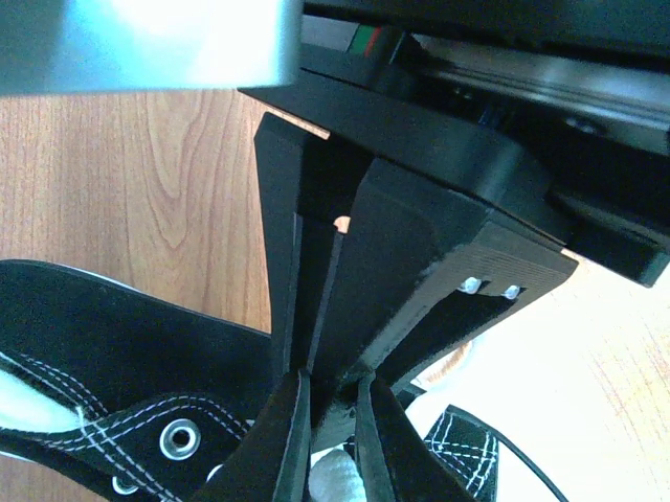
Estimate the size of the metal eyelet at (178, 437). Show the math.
Physical size ≈ 1.0 cm
Endpoints: (169, 423), (190, 455)
Apparent size = sqrt((190 - 169)^2 + (455 - 423)^2) = 38 px
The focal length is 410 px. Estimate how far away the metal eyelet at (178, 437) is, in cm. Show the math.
Depth = focal length * physical size / apparent size = 410 * 1.0 / 38 = 10.8 cm
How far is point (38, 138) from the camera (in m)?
0.20
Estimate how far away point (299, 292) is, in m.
0.09
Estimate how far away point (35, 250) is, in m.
0.18
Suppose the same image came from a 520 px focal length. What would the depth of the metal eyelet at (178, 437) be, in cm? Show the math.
Depth = focal length * physical size / apparent size = 520 * 1.0 / 38 = 13.7 cm
